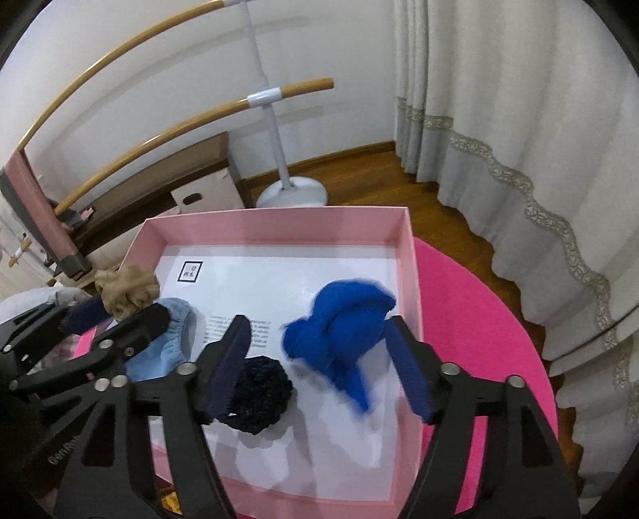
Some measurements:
Query: Which is the far one, the spot at pixel <266, 177> or the spot at pixel <344, 290>?
Result: spot at pixel <266, 177>
Query: In this photo, does the spot at pixel <312, 284> lie less than 7.9 cm from the point the shot was taken from?
Result: no
Query: How far is the spot at pixel <348, 199> beyond the spot at pixel <341, 247> as seen from the camera in centimeters? Round it.
Result: 93
Query: What's the straight distance from the spot at pixel <341, 247> over to the spot at pixel <344, 290> in centimeters? Round it.
Result: 8
Query: Tell me the distance between the spot at pixel <289, 450> and the spot at pixel <312, 284>. [centimeters] Round it.
Result: 13
Query: Say the depth of the spot at pixel <196, 218>. [centimeters] Round it.
Result: 21
